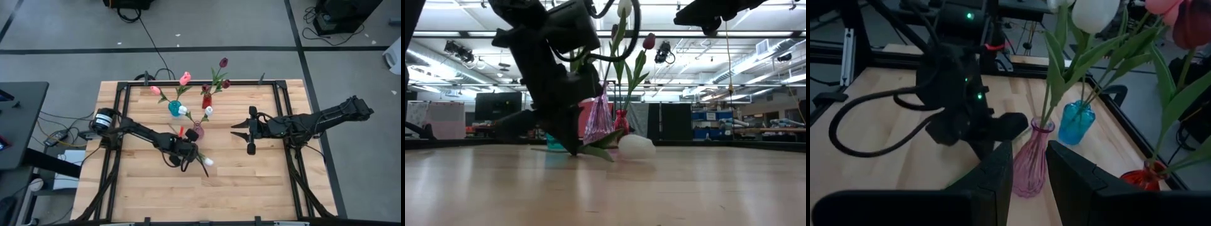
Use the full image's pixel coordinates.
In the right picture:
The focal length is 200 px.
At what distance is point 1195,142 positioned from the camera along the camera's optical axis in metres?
1.857

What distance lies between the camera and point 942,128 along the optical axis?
0.272m

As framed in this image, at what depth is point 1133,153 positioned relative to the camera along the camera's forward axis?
0.471 metres

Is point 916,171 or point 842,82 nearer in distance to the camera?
point 916,171

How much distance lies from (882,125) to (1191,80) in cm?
332.6

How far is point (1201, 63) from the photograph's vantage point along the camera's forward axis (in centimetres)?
249.9

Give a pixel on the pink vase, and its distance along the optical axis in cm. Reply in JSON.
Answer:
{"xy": [1028, 164], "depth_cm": 32.7}

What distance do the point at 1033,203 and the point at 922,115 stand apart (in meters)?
0.307

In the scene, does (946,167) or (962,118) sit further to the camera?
(946,167)

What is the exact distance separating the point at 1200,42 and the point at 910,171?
41.8 cm

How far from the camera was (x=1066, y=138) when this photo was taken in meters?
0.461

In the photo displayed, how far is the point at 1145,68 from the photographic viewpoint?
3.067 m

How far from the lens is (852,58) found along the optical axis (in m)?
0.524

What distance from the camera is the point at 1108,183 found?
6.3 cm

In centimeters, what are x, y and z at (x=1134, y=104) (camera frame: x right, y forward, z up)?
(135.0, 223.2, 10.4)

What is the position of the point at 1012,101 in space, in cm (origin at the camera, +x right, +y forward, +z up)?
(0.1, 56.1, 3.4)

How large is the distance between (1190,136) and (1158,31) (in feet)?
7.338

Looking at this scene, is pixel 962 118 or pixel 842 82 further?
pixel 842 82
